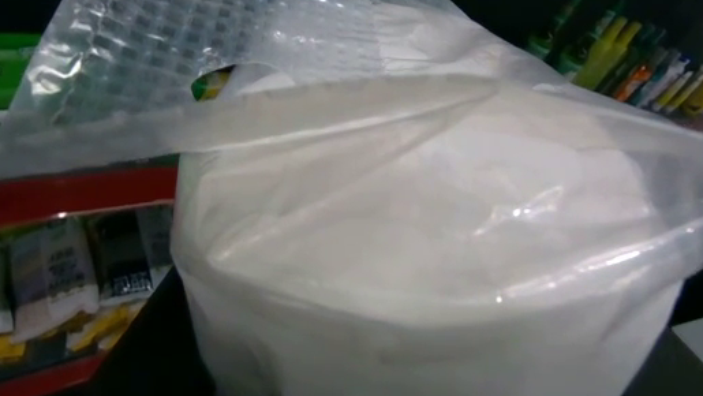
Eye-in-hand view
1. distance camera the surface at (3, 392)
Approximately 609 millimeters.
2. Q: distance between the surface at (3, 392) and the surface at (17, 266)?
Approximately 175 millimeters.
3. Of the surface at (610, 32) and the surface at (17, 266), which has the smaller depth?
The surface at (17, 266).
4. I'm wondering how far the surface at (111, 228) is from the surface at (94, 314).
Approximately 135 millimeters.
